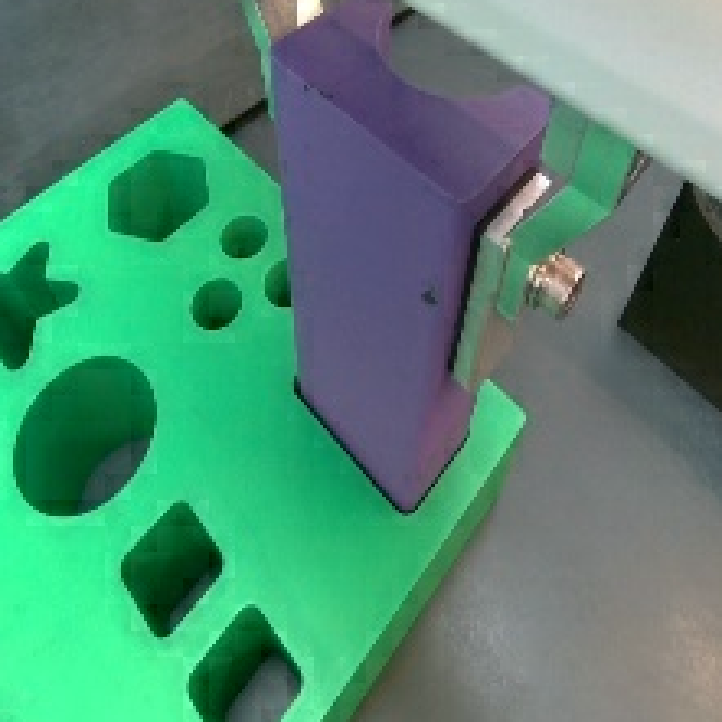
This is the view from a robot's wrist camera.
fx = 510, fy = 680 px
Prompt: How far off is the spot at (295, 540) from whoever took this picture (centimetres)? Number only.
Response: 17

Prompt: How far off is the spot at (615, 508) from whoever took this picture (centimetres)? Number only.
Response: 23

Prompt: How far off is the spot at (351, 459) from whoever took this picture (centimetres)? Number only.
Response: 19

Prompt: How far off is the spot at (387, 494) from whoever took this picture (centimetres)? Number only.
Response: 18

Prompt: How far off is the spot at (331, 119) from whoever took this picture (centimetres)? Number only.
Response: 11

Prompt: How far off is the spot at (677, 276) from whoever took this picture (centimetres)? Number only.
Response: 24

